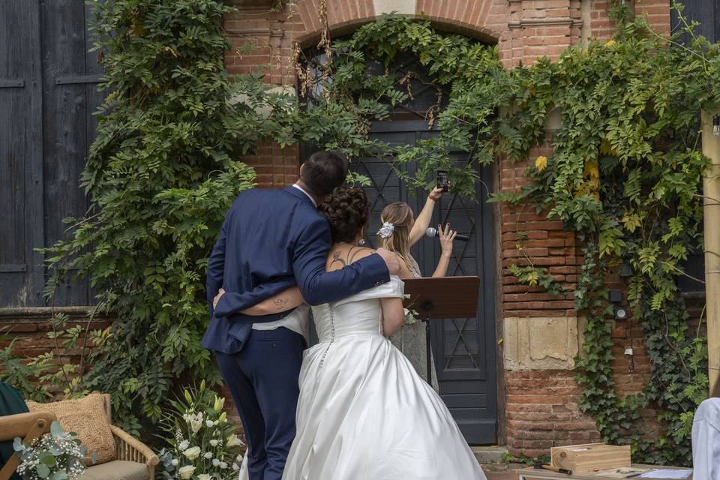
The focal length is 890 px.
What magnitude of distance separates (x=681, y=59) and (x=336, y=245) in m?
3.75

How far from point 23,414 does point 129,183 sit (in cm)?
396

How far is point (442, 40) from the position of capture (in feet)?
24.4

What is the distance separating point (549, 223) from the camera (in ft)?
23.7

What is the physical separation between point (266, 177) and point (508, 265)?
2.11 metres

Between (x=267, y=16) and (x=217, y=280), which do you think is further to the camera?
(x=267, y=16)

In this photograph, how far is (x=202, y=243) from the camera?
6.83 m

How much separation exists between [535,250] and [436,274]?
131 centimetres

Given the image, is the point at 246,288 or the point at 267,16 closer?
the point at 246,288

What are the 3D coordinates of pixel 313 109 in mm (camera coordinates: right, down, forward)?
(-378, -1073, 7312)

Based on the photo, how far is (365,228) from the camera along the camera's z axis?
466 centimetres

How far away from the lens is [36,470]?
11.4 feet

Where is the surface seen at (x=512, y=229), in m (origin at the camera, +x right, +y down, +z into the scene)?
(1.25, -0.08, 7.28)

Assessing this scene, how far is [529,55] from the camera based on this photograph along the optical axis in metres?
7.25

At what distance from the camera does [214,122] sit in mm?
7184

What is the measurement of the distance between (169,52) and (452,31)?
2.37 m

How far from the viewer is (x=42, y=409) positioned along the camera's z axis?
18.4ft

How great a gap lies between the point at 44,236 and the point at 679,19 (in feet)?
18.3

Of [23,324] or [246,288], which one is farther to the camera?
[23,324]

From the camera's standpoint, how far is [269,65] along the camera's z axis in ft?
23.7

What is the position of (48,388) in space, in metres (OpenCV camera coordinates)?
(-2.52, 1.20, 7.21)
